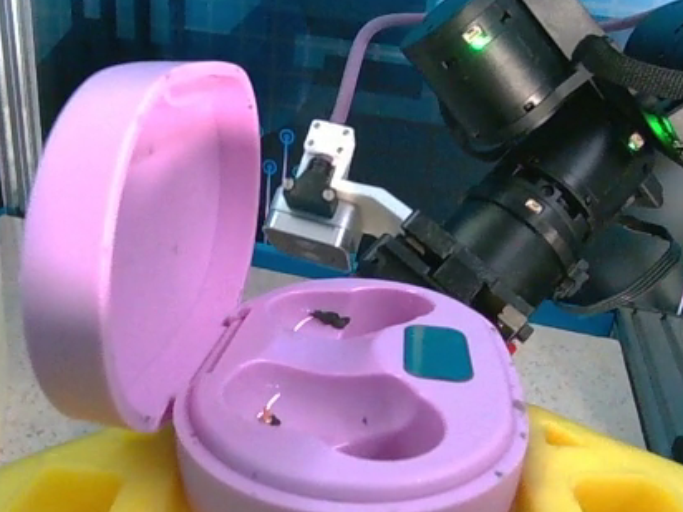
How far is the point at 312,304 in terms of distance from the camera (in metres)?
0.091

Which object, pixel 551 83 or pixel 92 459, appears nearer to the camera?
pixel 92 459

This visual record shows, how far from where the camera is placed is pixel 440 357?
3.11 inches

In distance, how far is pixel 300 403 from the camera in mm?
76

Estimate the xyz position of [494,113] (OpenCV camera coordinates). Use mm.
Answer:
(65, -60, 269)

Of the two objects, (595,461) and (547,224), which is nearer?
(595,461)

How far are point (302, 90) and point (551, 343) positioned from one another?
365mm

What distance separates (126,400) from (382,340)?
0.031 meters

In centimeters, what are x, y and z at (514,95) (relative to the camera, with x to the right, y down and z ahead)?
(7.2, -6.7, 26.3)

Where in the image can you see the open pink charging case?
(343, 448)

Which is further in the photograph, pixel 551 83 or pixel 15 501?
pixel 551 83

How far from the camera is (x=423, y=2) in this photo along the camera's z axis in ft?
2.044

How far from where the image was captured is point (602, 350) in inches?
24.25

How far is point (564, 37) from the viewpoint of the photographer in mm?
259

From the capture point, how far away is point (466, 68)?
0.856ft

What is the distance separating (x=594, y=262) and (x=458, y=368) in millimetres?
657

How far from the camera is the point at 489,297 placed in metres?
0.244

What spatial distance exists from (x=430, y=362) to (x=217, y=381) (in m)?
0.025
